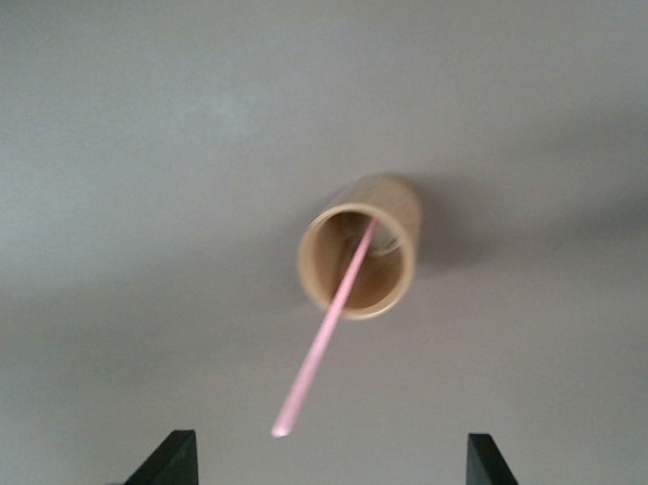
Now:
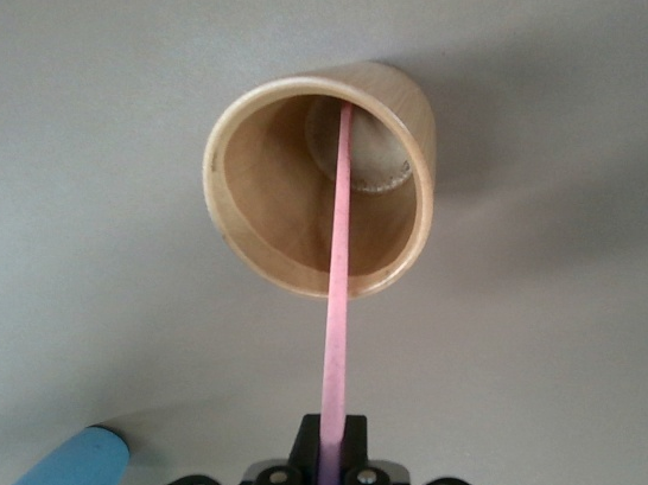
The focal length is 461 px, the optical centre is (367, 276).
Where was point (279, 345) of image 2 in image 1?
[265, 334]
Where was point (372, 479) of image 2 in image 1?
on the gripper
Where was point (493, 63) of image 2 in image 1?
[425, 173]
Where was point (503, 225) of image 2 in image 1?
[424, 271]
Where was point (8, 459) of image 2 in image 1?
[30, 404]
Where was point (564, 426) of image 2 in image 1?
[457, 415]
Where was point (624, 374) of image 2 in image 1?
[497, 381]
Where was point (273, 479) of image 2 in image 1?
on the gripper
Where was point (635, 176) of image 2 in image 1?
[506, 251]
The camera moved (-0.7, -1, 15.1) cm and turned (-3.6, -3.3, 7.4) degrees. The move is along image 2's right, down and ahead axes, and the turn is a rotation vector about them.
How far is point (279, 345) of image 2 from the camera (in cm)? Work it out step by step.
In image 1: (265, 334)
Lens distortion: small
Without the rotation = (265, 334) rotated by (3.6, 3.3, -7.4) degrees = (299, 315)
Parallax in y = 315 - 345 = -30 px
Pixels from centre = 315 - 276 = 39 px
Depth = (focal length * move down - pixels from centre * move ahead) / parallax = (461 * (-1) - 39 * 15.1) / (-30) = (-461 - 588.9) / (-30) = -1049.9 / (-30) = 35.0 cm
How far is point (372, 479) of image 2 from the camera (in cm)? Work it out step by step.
In image 1: it moves with the camera, so can't triangulate
Depth by eye ≈ 11.6 cm
